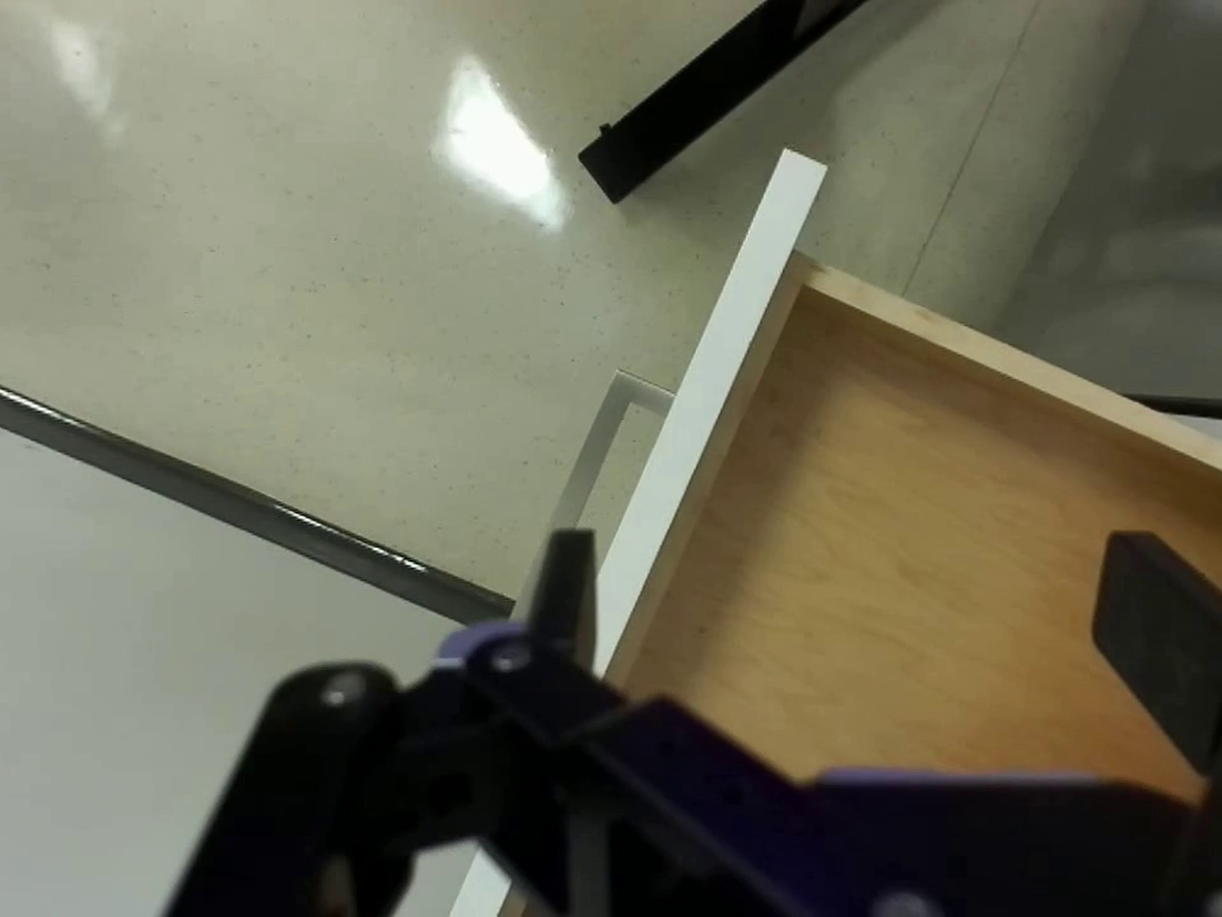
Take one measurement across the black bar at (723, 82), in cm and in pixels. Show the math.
Actual size ≈ 7.2 cm
Edge pixels: (700, 54), (740, 103)
Size in pixels = √((740 - 700)² + (103 - 54)²) = 63 px
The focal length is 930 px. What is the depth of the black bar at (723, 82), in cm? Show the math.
Distance = focal length × actual size / size in pixels = 930 × 7.2 / 63 = 106.3 cm
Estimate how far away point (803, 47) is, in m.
1.103
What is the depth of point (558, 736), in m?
0.096
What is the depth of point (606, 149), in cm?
111.7
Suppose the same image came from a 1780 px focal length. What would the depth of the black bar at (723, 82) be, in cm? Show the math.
Distance = focal length × actual size / size in pixels = 1780 × 7.2 / 63 = 203.4 cm
